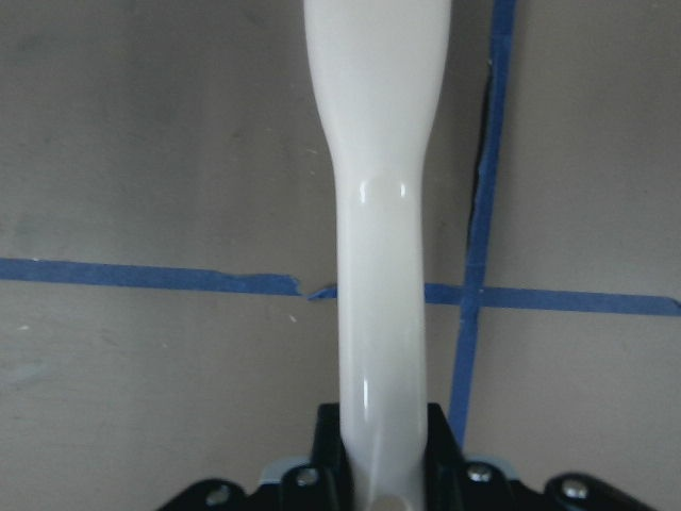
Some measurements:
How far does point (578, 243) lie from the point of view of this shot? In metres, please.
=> 0.236 m
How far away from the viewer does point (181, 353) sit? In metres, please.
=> 0.233 m
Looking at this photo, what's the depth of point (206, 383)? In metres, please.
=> 0.237 m
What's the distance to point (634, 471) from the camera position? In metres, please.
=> 0.263 m
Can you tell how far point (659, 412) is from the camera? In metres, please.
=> 0.257 m
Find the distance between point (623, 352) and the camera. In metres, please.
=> 0.249 m
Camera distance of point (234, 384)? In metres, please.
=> 0.238 m
